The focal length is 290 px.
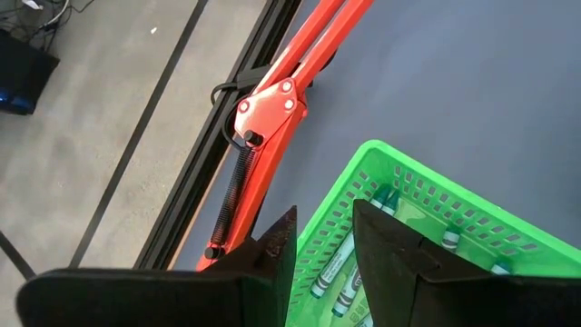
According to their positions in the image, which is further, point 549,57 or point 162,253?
point 162,253

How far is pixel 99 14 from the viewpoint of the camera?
1744 mm

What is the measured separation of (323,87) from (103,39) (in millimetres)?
1931

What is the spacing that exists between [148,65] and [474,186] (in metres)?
1.631

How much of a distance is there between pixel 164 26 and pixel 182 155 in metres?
0.732

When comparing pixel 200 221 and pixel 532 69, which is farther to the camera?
pixel 200 221

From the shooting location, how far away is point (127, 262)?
4.202ft

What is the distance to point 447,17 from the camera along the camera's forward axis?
8.46 inches

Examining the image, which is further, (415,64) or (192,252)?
(192,252)

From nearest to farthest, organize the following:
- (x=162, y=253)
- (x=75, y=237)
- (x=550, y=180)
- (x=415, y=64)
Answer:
(x=550, y=180)
(x=415, y=64)
(x=162, y=253)
(x=75, y=237)

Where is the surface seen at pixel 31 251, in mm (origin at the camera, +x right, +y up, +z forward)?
(-1418, -457, 1576)

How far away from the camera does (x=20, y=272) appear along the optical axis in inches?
62.27

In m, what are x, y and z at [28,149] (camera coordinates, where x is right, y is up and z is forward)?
(-1.609, 0.106, 1.769)

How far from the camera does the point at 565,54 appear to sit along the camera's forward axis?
7.14 inches

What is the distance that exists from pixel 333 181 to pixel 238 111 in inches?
3.45

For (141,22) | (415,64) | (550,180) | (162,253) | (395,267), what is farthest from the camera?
(141,22)

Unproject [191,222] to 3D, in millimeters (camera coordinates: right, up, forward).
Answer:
(-91, -50, 263)

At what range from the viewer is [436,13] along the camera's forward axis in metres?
0.219

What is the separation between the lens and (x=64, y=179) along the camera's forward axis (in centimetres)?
156.6

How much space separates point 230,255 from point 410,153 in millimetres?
173

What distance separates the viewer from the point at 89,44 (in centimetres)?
171.9

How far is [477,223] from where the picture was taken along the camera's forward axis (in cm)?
15.4

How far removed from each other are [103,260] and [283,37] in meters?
1.486
